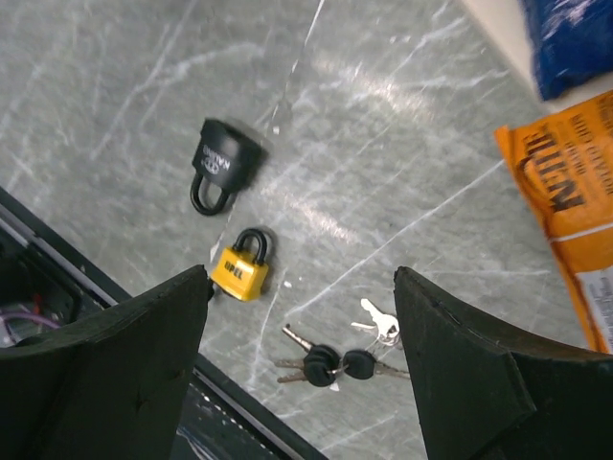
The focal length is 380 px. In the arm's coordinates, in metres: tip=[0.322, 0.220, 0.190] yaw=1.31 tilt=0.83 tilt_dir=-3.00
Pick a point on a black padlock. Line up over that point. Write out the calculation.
Black padlock: pixel (228, 157)
Where the gripper would land: (394, 225)
Gap right in the image: about -0.141 m
Gap up in the image: about 0.055 m
Image right, in the arm's axes = (cos(yaw), sin(yaw)) = (cos(1.31), sin(1.31)) = (0.258, 0.966)
Image up, in the arm's axes = (-sin(yaw), cos(yaw)) = (-0.966, 0.258)
Move = gap right * image right + gap up * image up = -0.141 * (0.258, 0.966) + 0.055 * (-0.966, 0.258) = (-0.090, -0.122) m
Target = tip + move = (0.322, 0.220) + (-0.090, -0.122) = (0.232, 0.098) m
Distance to move = sqrt((-0.090)^2 + (-0.122)^2) = 0.152 m
Lined up already (within 0.02 m)? 0.152 >= 0.02, so no
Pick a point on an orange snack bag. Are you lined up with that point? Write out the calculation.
Orange snack bag: pixel (558, 157)
Where the gripper would land: (394, 225)
Gap right in the image: about 0.104 m
Gap up in the image: about 0.051 m
Image right, in the arm's axes = (cos(yaw), sin(yaw)) = (cos(1.31), sin(1.31)) = (0.258, 0.966)
Image up, in the arm's axes = (-sin(yaw), cos(yaw)) = (-0.966, 0.258)
Move = gap right * image right + gap up * image up = 0.104 * (0.258, 0.966) + 0.051 * (-0.966, 0.258) = (-0.022, 0.114) m
Target = tip + move = (0.322, 0.220) + (-0.022, 0.114) = (0.300, 0.334) m
Distance to move = sqrt((-0.022)^2 + 0.114^2) = 0.116 m
Lined up (within 0.02 m)? 0.116 >= 0.02, so no
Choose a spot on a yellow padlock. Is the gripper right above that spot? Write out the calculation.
Yellow padlock: pixel (241, 270)
Where the gripper would land: (394, 225)
Gap right in the image: about -0.132 m
Gap up in the image: about -0.046 m
Image right, in the arm's axes = (cos(yaw), sin(yaw)) = (cos(1.31), sin(1.31)) = (0.258, 0.966)
Image up, in the arm's axes = (-sin(yaw), cos(yaw)) = (-0.966, 0.258)
Move = gap right * image right + gap up * image up = -0.132 * (0.258, 0.966) + (-0.046) * (-0.966, 0.258) = (0.010, -0.139) m
Target = tip + move = (0.322, 0.220) + (0.010, -0.139) = (0.332, 0.081) m
Distance to move = sqrt(0.010^2 + (-0.139)^2) = 0.139 m
Lined up (within 0.02 m)? 0.139 >= 0.02, so no
